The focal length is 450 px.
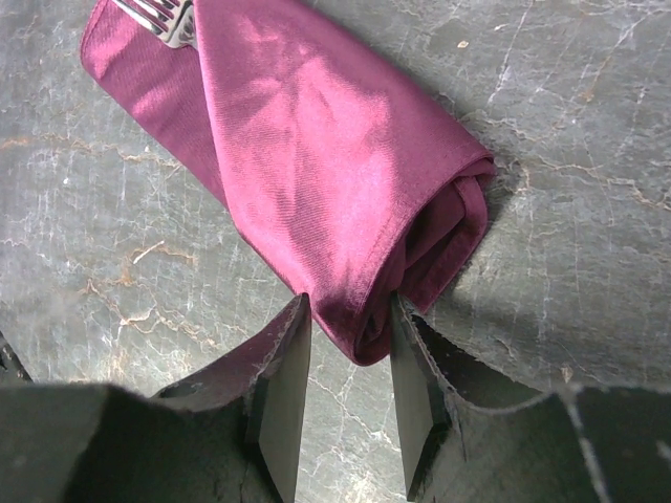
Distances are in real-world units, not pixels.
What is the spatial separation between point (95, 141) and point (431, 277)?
25.4cm

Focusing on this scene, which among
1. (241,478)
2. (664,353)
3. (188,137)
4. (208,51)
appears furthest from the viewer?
(188,137)

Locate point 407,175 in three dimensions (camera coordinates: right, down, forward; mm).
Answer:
(21, -23, 134)

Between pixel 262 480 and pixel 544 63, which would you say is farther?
pixel 544 63

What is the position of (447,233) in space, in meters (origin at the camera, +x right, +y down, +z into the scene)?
(0.036, -0.006, 0.145)

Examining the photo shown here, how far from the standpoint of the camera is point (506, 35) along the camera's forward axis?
140 mm

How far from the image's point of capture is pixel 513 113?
138 millimetres

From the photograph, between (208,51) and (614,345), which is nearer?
(614,345)

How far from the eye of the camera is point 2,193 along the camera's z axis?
1.329 ft

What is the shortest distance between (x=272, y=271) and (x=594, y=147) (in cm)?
13.3

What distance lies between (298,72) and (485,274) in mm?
99

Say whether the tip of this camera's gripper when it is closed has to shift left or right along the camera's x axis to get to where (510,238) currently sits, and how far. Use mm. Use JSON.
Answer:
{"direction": "right", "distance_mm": 50}

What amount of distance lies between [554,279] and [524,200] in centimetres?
2.5

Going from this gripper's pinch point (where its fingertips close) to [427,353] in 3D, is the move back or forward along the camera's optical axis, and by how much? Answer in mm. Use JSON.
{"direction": "back", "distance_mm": 56}

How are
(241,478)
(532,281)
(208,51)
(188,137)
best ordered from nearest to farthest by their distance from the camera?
(241,478) < (532,281) < (208,51) < (188,137)

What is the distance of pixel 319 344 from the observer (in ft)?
0.605

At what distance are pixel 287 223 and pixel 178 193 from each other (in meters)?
0.104

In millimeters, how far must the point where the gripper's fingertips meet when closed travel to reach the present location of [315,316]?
16

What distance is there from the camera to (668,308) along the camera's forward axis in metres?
0.113

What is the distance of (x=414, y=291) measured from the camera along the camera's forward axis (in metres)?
0.156

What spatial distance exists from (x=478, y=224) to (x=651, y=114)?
0.054 meters

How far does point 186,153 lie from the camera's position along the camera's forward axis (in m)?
0.230

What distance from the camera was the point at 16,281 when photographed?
0.383 meters

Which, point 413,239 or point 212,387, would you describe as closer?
point 212,387

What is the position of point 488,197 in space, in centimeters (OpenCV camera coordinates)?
(4.9, -1.7, 14.3)

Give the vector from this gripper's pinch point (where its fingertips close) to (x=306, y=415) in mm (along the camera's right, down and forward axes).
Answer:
(-16, 51, 39)

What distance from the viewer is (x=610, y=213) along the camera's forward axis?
0.122 m
